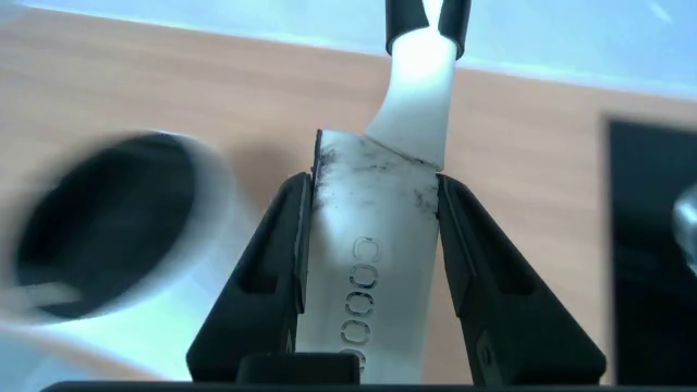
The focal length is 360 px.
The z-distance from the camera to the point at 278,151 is 53 cm.
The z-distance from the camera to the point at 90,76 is 75 cm.
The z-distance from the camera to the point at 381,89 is 59 cm.
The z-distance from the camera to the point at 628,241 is 39 cm.
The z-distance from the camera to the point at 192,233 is 23 cm.
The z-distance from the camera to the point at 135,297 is 21 cm.
